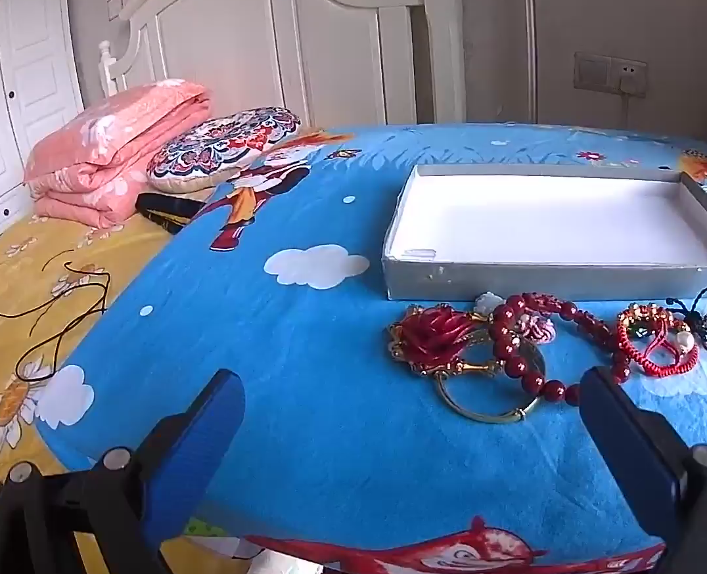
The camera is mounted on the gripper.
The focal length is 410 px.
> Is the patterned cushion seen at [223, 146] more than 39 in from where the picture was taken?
No
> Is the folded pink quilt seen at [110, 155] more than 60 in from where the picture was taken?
No
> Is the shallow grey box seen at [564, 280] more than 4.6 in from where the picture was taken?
Yes
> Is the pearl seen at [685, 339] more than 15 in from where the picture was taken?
No
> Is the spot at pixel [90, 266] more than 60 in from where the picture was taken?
No
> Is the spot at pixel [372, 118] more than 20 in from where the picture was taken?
Yes
